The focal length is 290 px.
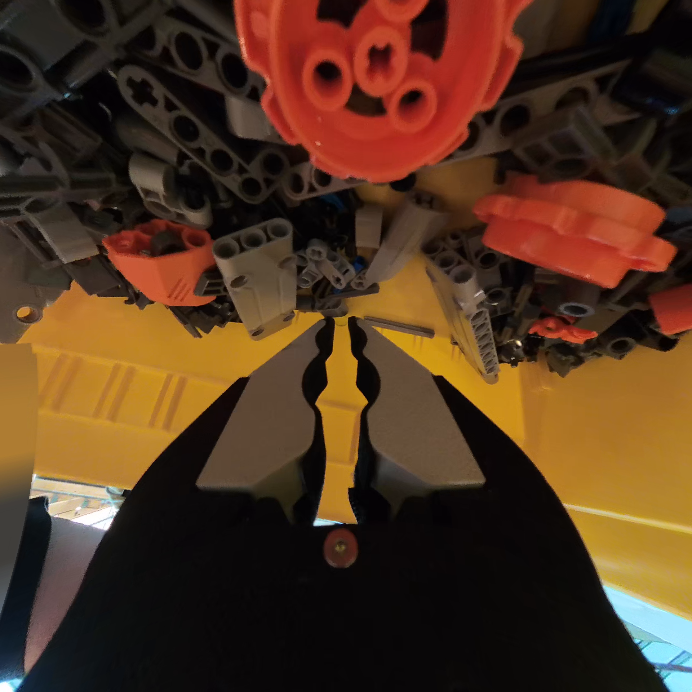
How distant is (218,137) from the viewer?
62 mm

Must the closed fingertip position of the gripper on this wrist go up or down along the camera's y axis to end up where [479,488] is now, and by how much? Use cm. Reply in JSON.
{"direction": "down", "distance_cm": 4.4}

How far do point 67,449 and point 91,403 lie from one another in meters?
0.021

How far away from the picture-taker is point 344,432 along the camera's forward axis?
0.146m

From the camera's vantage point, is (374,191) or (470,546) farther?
(374,191)

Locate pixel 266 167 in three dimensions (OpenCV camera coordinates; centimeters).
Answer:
(-1.9, -4.3, 7.0)

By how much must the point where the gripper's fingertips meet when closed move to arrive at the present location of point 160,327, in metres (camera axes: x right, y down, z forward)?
(-0.089, 0.004, -0.012)

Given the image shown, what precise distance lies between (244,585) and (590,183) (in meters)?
0.091

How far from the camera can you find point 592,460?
0.120m

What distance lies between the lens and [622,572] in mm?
106

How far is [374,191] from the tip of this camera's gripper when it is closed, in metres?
0.076

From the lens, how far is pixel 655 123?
0.046 metres

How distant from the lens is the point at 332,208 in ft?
0.281

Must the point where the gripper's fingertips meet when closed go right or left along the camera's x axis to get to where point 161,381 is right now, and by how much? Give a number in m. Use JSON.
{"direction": "left", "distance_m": 0.085}

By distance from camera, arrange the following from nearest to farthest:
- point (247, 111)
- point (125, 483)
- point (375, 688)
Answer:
point (375, 688) → point (247, 111) → point (125, 483)

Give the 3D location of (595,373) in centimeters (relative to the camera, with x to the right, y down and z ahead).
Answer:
(10.7, 1.2, 12.5)

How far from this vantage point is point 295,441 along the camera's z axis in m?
0.074

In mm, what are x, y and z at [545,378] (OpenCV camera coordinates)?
(102, 17, 149)

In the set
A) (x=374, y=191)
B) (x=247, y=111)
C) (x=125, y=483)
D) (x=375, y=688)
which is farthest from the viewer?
(x=125, y=483)

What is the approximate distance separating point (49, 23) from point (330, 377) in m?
0.130

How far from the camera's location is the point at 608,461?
0.115 meters

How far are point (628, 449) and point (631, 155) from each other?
110 mm

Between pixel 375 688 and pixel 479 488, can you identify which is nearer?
pixel 375 688

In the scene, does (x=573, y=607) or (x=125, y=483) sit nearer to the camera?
(x=573, y=607)

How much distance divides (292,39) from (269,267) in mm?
58

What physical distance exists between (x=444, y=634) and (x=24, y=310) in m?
0.171

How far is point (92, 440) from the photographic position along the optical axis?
0.127 metres
